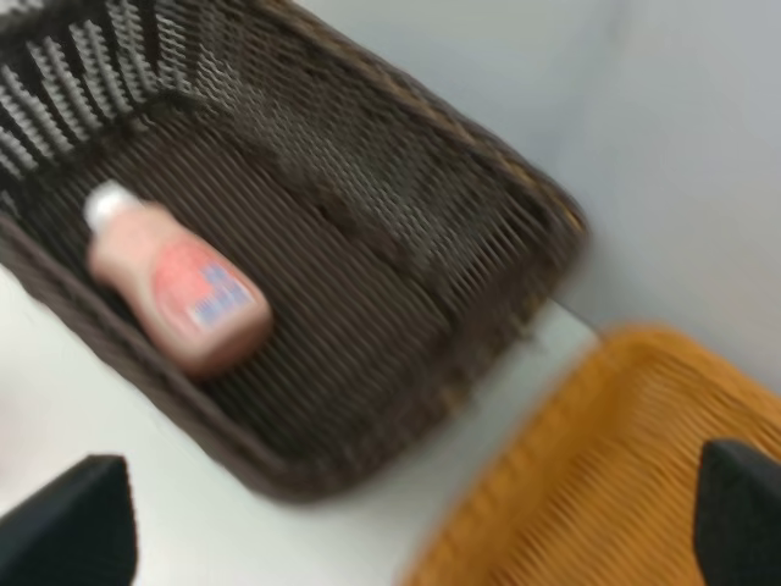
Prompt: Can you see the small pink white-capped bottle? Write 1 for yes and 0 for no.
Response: 1

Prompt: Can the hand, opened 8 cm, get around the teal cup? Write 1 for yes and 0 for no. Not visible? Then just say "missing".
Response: missing

